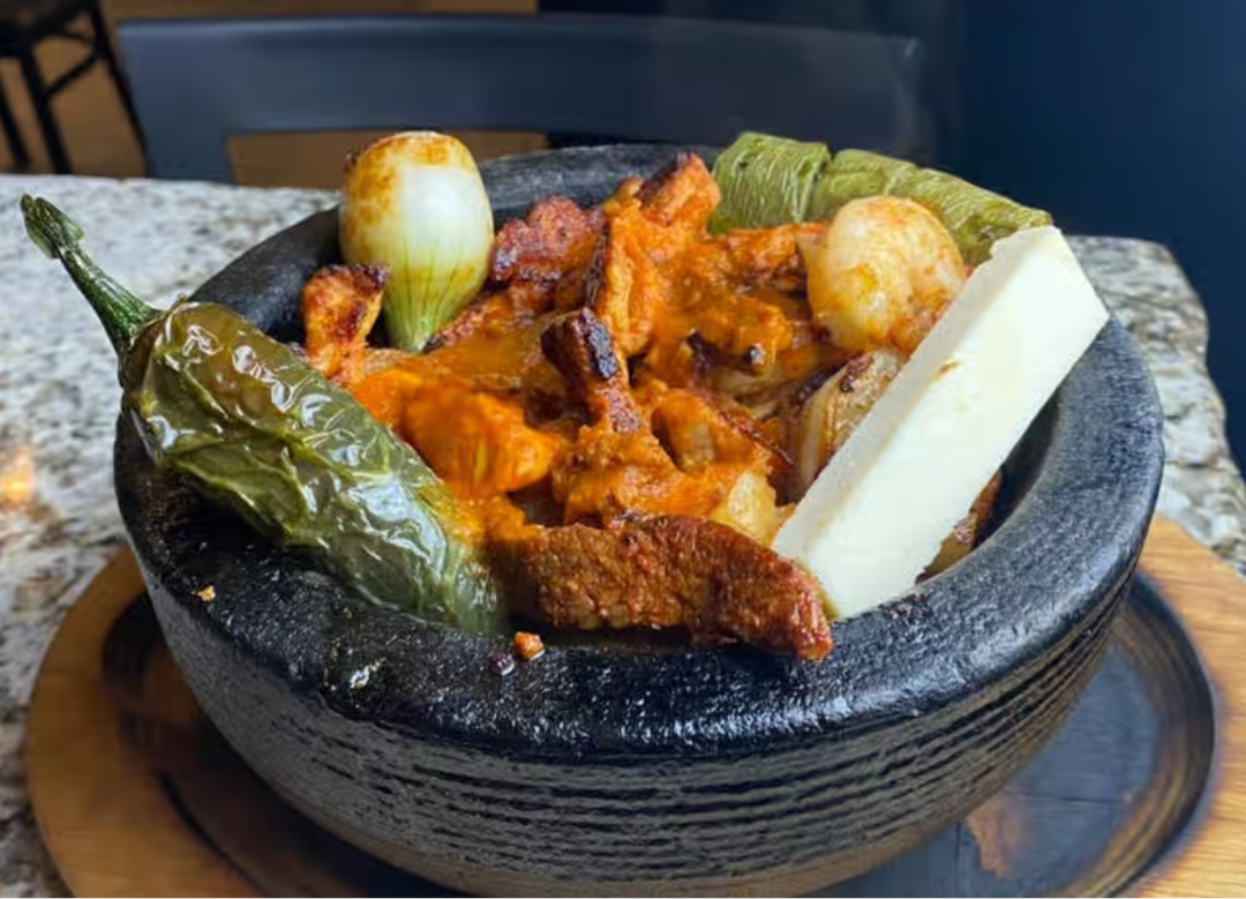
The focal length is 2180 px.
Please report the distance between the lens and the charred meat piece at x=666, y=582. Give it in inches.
about 16 inches
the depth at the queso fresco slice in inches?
about 16 inches
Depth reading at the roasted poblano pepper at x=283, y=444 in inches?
about 16 inches
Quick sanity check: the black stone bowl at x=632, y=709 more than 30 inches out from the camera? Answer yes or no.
no
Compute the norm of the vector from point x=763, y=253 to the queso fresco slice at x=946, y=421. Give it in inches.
about 3 inches
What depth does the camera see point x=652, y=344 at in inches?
about 18 inches
